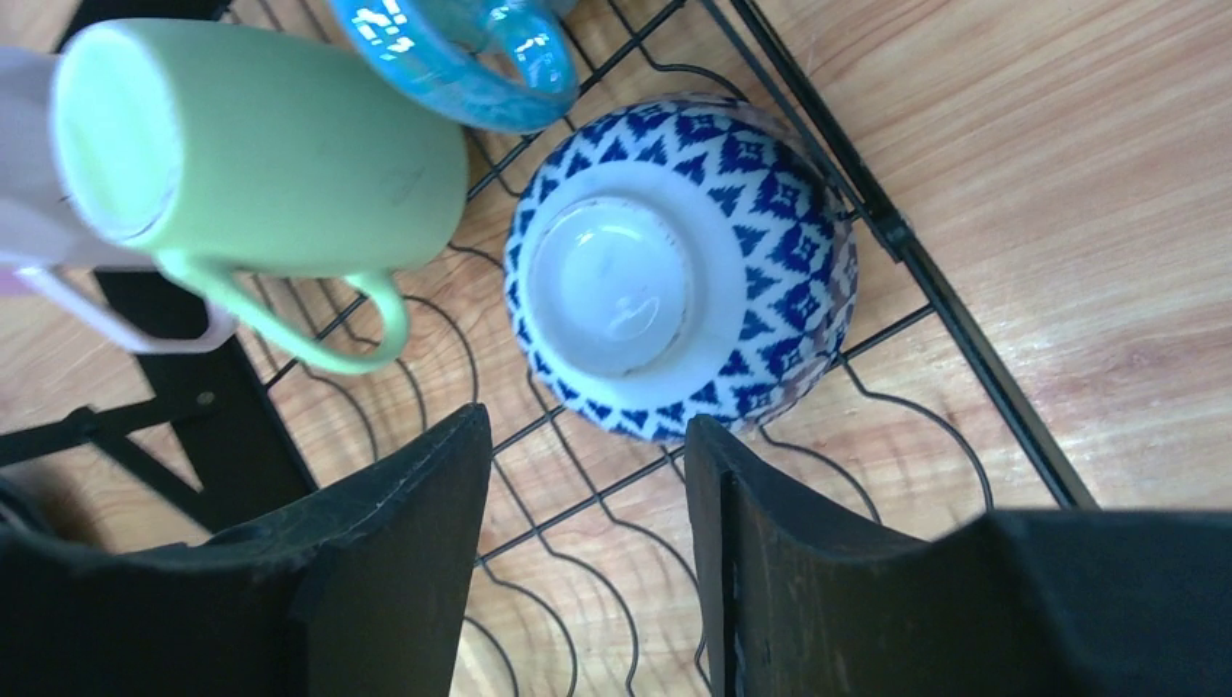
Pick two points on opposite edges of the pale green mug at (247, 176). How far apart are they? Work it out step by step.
Actual size ≈ 8.3 cm
Edges: (181, 284), (327, 46)
Size in pixels = √((327 − 181)² + (284 − 46)²) = 279 px
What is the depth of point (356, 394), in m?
0.320
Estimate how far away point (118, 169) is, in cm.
16.7
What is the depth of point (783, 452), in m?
0.235
